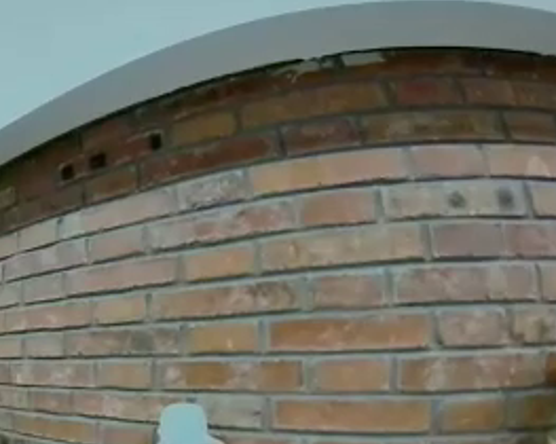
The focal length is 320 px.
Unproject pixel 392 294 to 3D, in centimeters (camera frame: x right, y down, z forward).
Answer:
(16.1, 9.2, 47.2)

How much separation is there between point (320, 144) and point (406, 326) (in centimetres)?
28.3

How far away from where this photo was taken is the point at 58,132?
20.21 inches

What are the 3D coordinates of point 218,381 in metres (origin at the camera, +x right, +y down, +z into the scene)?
(-0.074, 0.234, 0.441)

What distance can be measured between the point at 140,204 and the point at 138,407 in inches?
13.89

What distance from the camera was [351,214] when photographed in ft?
1.651

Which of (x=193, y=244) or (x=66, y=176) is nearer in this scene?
(x=193, y=244)

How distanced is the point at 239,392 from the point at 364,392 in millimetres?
178

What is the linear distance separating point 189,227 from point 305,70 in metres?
0.321

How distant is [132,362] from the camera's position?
450mm

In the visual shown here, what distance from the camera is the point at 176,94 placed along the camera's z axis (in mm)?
575

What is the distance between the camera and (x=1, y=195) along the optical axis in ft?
1.836

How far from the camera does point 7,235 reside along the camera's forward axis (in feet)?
1.745

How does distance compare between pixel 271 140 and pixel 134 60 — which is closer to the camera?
pixel 134 60

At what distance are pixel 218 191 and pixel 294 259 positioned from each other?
15.6 cm

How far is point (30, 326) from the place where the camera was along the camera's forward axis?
1.548ft

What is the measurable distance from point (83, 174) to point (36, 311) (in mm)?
294

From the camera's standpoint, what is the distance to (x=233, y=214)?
51.1 centimetres

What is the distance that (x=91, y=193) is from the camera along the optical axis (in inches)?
21.22

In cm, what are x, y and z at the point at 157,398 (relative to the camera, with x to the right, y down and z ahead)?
(-17.4, 27.8, 43.3)
